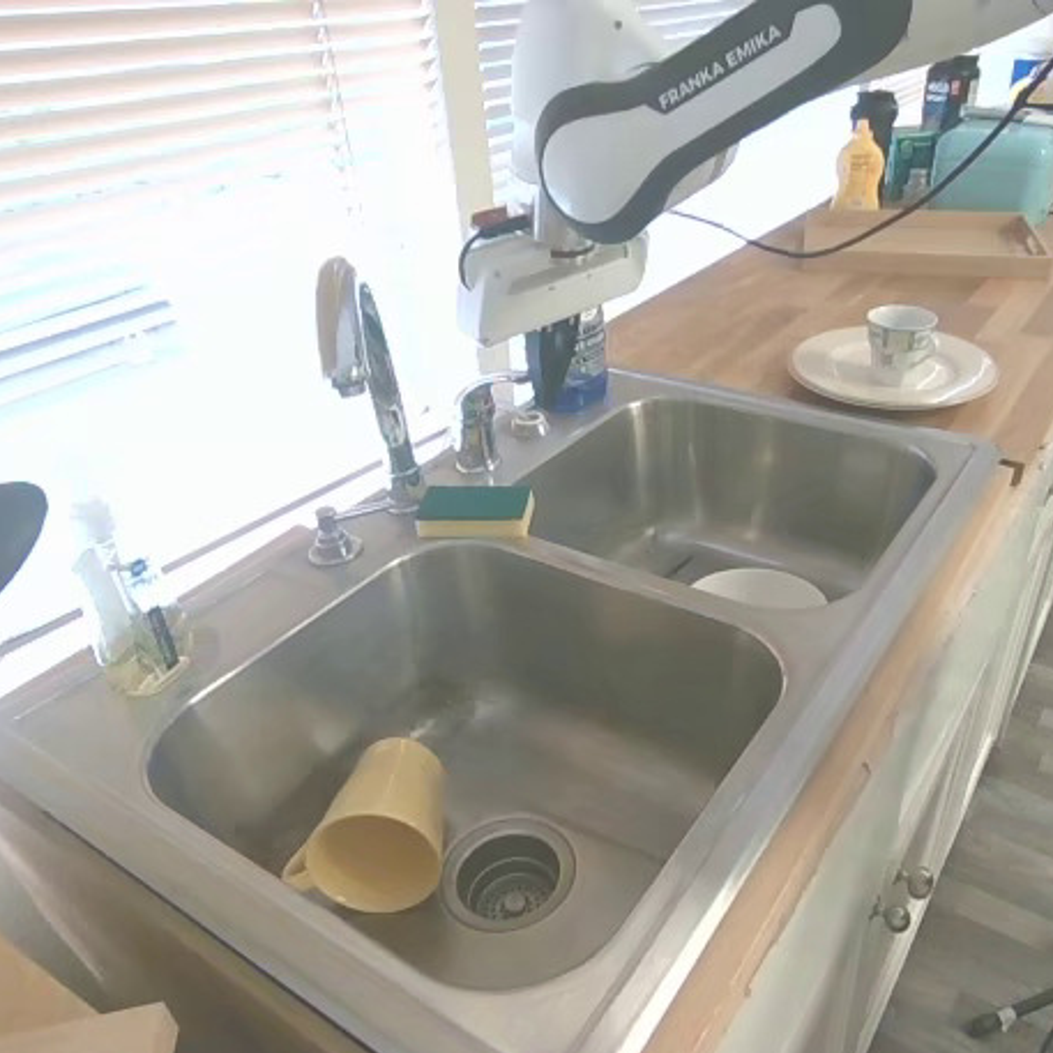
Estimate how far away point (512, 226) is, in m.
0.716
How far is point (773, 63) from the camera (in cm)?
51.4
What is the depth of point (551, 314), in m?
0.784
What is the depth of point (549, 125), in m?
0.579
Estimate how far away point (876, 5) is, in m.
0.485
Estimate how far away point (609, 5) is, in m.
0.626
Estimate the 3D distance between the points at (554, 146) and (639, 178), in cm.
6.0
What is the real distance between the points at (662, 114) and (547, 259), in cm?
21.8
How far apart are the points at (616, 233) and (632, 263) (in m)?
0.229
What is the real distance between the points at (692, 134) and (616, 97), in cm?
5.3
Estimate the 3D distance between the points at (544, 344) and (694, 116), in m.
0.302
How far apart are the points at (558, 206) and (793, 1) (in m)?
0.188
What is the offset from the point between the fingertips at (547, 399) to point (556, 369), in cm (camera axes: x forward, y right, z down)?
-2.9, 1.2, -2.3
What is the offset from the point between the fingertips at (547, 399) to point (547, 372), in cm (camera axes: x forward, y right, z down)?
-3.9, 0.4, -1.9
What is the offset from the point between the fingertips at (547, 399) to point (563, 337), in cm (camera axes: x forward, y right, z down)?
-4.9, 2.0, -4.8
